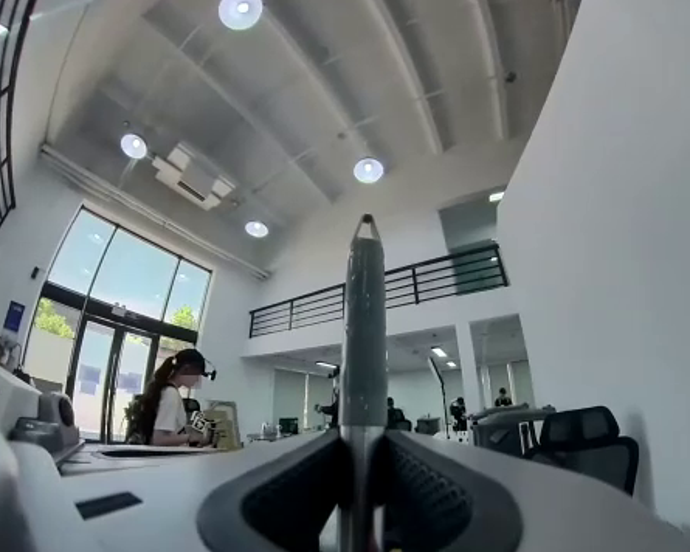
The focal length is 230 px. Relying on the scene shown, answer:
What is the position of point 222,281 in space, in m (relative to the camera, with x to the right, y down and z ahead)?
(-3.337, 0.077, 6.071)

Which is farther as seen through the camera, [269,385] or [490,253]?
[269,385]

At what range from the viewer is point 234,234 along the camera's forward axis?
21.075 feet

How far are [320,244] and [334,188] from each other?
4.840 ft

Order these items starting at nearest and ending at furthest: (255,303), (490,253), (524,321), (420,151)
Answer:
(524,321), (490,253), (420,151), (255,303)

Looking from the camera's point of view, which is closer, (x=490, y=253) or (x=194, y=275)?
(x=490, y=253)

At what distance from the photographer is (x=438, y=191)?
486.5cm

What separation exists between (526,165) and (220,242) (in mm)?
6508

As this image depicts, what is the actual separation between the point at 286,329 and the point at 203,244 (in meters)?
3.045

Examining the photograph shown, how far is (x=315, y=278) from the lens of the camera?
18.702ft

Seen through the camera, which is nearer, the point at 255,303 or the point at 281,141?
the point at 281,141

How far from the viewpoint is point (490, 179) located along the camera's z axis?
4.303 meters

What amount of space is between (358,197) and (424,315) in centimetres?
361.8

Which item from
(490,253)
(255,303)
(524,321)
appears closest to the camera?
(524,321)

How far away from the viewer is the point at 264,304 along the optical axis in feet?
20.905

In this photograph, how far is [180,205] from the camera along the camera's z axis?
529.7 cm

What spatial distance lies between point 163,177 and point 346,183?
4204 millimetres

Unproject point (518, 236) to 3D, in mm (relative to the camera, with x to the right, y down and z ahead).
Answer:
(2070, -546, 2418)

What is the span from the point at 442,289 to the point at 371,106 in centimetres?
386.0

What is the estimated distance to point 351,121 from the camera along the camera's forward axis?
4462 mm

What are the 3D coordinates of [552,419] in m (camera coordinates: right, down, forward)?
(0.927, 0.607, 0.683)

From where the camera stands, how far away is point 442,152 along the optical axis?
16.745 ft

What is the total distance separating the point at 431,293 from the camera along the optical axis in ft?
13.258
